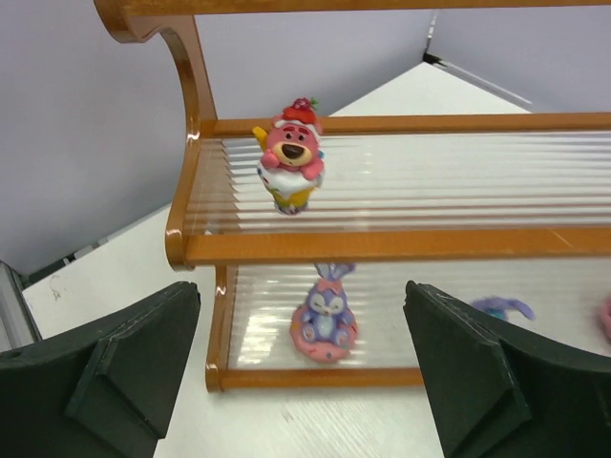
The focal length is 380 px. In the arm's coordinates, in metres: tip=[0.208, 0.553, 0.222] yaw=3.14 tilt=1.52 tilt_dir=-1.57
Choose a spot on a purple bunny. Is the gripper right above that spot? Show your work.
Purple bunny: pixel (327, 310)
Spot straight below the gripper: (305, 404)
Error right in the picture ≈ 0.021 m
Error up in the picture ≈ 0.067 m
Picture right, in the arm's axes = (cos(yaw), sin(yaw)) = (cos(3.14), sin(3.14)) = (-1.000, 0.002)
Picture up, in the arm's axes = (-sin(yaw), cos(yaw)) = (-0.002, -1.000)
Move = error right · picture right + error up · picture up = 0.021 · (-1.000, 0.002) + 0.067 · (-0.002, -1.000) = (-0.021, -0.067) m
Target = tip + move = (0.208, 0.553) + (-0.021, -0.067) = (0.187, 0.486) m
Distance to move = √((-0.021)² + (-0.067)²) = 0.070 m
Lined up (within 0.02 m)? 0.070 ≥ 0.02, so no
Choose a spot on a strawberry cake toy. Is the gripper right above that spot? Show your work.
Strawberry cake toy: pixel (291, 166)
Spot straight below the gripper: (305, 404)
Error right in the picture ≈ -0.004 m
Error up in the picture ≈ 0.082 m
Picture right, in the arm's axes = (cos(yaw), sin(yaw)) = (cos(3.14), sin(3.14)) = (-1.000, 0.002)
Picture up, in the arm's axes = (-sin(yaw), cos(yaw)) = (-0.002, -1.000)
Move = error right · picture right + error up · picture up = -0.004 · (-1.000, 0.002) + 0.082 · (-0.002, -1.000) = (0.004, -0.082) m
Target = tip + move = (0.208, 0.553) + (0.004, -0.082) = (0.212, 0.471) m
Distance to move = √(0.004² + (-0.082)²) = 0.082 m
Lined up (within 0.02 m)? 0.082 ≥ 0.02, so no
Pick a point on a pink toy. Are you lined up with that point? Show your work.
Pink toy: pixel (293, 137)
Spot straight below the gripper: (305, 404)
Error right in the picture ≈ -0.002 m
Error up in the picture ≈ 0.089 m
Picture right, in the arm's axes = (cos(yaw), sin(yaw)) = (cos(3.14), sin(3.14)) = (-1.000, 0.002)
Picture up, in the arm's axes = (-sin(yaw), cos(yaw)) = (-0.002, -1.000)
Move = error right · picture right + error up · picture up = -0.002 · (-1.000, 0.002) + 0.089 · (-0.002, -1.000) = (0.002, -0.089) m
Target = tip + move = (0.208, 0.553) + (0.002, -0.089) = (0.210, 0.464) m
Distance to move = √(0.002² + (-0.089)²) = 0.089 m
Lined up (within 0.02 m)? 0.089 ≥ 0.02, so no
